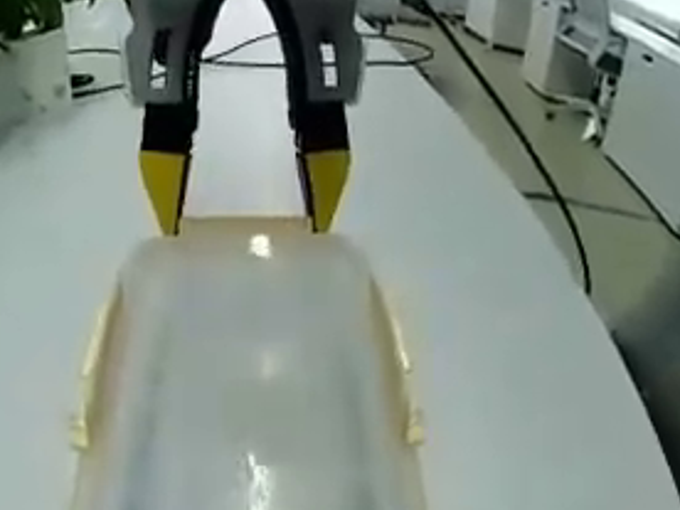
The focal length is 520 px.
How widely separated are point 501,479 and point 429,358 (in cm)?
8.0

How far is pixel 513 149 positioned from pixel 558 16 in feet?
3.910

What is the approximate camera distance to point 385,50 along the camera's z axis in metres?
0.824

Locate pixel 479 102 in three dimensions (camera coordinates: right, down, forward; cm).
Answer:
(85.2, -95.9, 301.2)

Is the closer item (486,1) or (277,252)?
(277,252)

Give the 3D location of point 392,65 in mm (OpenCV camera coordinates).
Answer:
(87, -290, 750)

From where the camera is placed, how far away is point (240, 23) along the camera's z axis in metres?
0.943

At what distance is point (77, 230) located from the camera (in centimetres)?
35.8

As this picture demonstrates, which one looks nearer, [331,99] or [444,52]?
[331,99]

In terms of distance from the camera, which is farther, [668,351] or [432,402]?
[668,351]

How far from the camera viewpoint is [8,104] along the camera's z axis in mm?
508

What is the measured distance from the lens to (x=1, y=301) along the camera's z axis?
29.1 cm

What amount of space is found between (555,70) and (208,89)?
3169mm

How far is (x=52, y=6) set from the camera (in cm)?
50.7

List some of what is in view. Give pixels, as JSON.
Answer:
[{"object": "black cable", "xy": [501, 107]}, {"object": "clear plastic food container", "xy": [252, 459]}]

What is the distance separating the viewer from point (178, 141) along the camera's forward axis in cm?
21.6

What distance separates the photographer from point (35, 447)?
21.0 centimetres

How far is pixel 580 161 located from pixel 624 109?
40.1 cm
